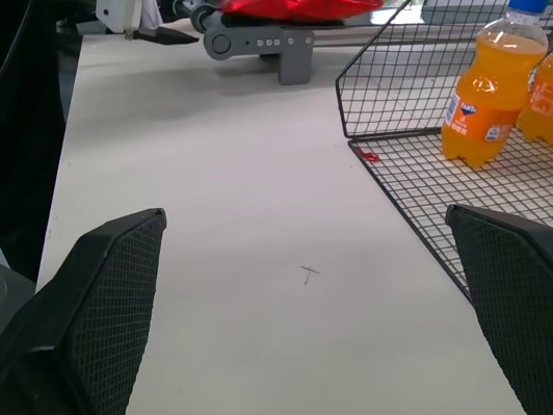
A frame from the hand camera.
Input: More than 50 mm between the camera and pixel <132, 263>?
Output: yes
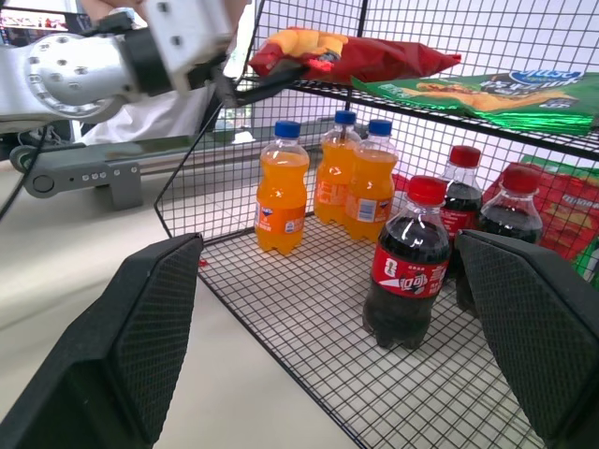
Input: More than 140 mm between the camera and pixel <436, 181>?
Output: yes
